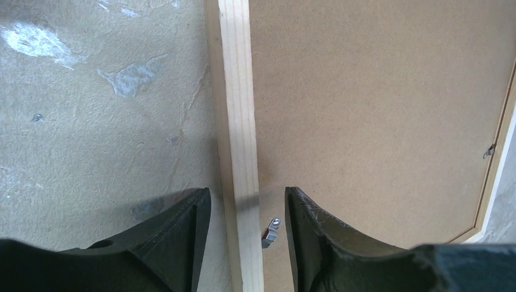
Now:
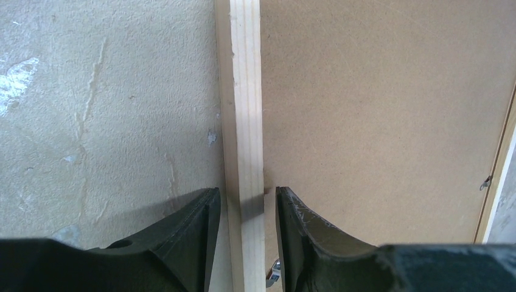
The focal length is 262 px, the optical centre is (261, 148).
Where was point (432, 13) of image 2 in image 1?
[457, 59]
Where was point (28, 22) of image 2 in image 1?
[170, 26]
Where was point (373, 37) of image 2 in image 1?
[411, 73]
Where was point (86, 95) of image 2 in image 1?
[195, 89]
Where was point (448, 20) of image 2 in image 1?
[468, 67]
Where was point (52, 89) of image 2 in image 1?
[172, 81]
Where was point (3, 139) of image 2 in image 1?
[130, 115]
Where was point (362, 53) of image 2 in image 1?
[401, 85]
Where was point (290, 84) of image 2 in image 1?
[344, 103]
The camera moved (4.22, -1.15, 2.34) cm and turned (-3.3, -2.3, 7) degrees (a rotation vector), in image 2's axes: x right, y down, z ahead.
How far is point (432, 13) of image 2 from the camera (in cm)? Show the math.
Same point in image 1: (457, 59)
Lens distortion: small
Without the rotation = (457, 59) rotated by (3.3, 2.3, -7) degrees = (465, 13)
Disparity in x = 465 - 432 = 33 px
Pixels from centre = 465 - 261 = 204 px
Depth = (focal length · move right - pixels from centre · move ahead) / disparity = (262 · 4.22 - 204 · 2.34) / 33 = (1105.64 - 477.36) / 33 = 628.28 / 33 = 19.0 cm
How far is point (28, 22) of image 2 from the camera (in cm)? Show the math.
Same point in image 1: (170, 26)
Lens distortion: small
Without the rotation = (170, 26) rotated by (3.3, 2.3, -7) degrees = (164, 21)
Disparity in x = 164 - 28 = 136 px
Pixels from centre = 164 - 261 = -97 px
Depth = (focal length · move right - pixels from centre · move ahead) / disparity = (262 · 4.22 - (-97) · 2.34) / 136 = (1105.64 - (-226.98)) / 136 = 1332.62 / 136 = 9.8 cm
